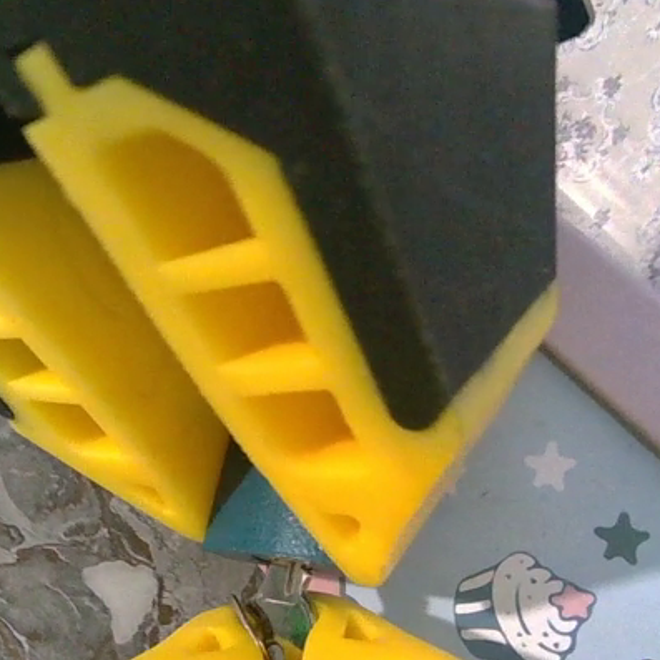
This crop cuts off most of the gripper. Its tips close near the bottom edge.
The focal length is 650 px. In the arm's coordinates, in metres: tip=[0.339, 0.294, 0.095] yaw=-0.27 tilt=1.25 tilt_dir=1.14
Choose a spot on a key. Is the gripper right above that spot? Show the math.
Key: pixel (281, 599)
Spot straight below the gripper: (279, 643)
Gap right in the image ~ -0.002 m
Gap up in the image ~ 0.005 m
Image right, in the arm's axes = (cos(yaw), sin(yaw)) = (cos(-0.27), sin(-0.27)) = (0.964, -0.267)
Image up, in the arm's axes = (-sin(yaw), cos(yaw)) = (0.267, 0.964)
Move = gap right * image right + gap up * image up = -0.002 * (0.964, -0.267) + 0.005 * (0.267, 0.964) = (-0.001, 0.005) m
Goal = tip + move = (0.339, 0.294) + (-0.001, 0.005) = (0.338, 0.299) m
Distance to move = sqrt((-0.001)**2 + 0.005**2) = 0.005 m
Lined up (within 0.02 m)? 0.005 < 0.02, so yes
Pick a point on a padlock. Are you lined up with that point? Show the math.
Padlock: pixel (265, 522)
Spot straight below the gripper: (279, 643)
Gap right in the image ~ -0.007 m
Gap up in the image ~ 0.013 m
Image right, in the arm's axes = (cos(yaw), sin(yaw)) = (cos(-0.27), sin(-0.27)) = (0.964, -0.267)
Image up, in the arm's axes = (-sin(yaw), cos(yaw)) = (0.267, 0.964)
Move = gap right * image right + gap up * image up = -0.007 * (0.964, -0.267) + 0.013 * (0.267, 0.964) = (-0.003, 0.014) m
Goal = tip + move = (0.339, 0.294) + (-0.003, 0.014) = (0.336, 0.308) m
Distance to move = sqrt((-0.003)**2 + 0.014**2) = 0.014 m
Lined up (within 0.02 m)? 0.014 < 0.02, so yes
